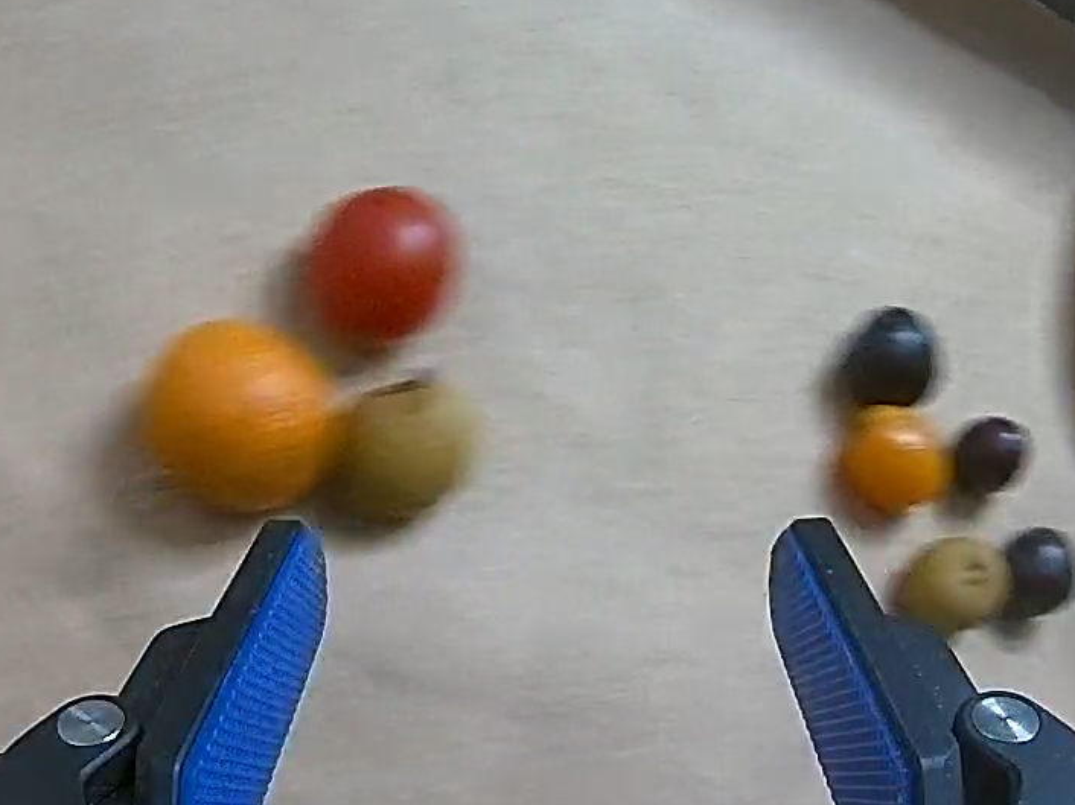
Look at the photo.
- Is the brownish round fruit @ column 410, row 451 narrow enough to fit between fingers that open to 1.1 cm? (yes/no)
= no
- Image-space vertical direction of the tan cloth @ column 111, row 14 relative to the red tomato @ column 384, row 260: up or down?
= up
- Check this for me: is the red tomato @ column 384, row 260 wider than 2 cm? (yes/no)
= yes
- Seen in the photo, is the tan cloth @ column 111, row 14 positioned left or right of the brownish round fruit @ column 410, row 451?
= left
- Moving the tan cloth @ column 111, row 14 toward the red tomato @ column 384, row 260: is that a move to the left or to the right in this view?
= right
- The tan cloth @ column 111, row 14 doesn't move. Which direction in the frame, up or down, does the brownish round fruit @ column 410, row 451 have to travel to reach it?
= up
